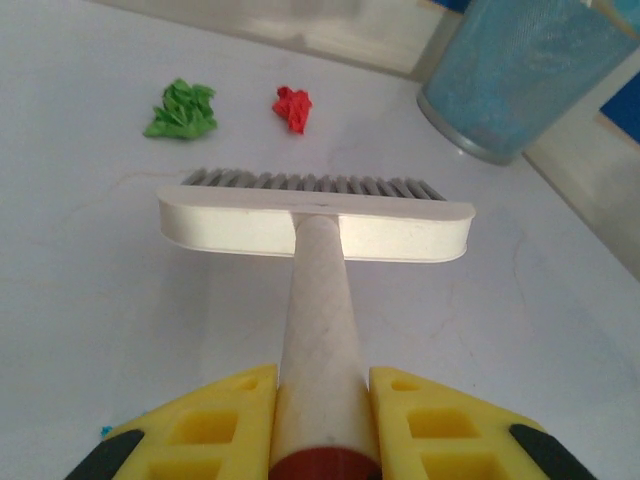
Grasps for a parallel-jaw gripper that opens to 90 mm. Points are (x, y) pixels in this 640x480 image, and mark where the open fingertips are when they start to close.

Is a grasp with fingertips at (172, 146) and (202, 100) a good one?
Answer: Yes

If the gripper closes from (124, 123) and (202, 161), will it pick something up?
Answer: No

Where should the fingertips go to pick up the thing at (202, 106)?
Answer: [[151, 99], [222, 134]]

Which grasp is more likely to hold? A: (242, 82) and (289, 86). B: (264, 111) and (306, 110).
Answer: B

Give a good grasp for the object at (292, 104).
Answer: [[264, 99], [315, 125]]

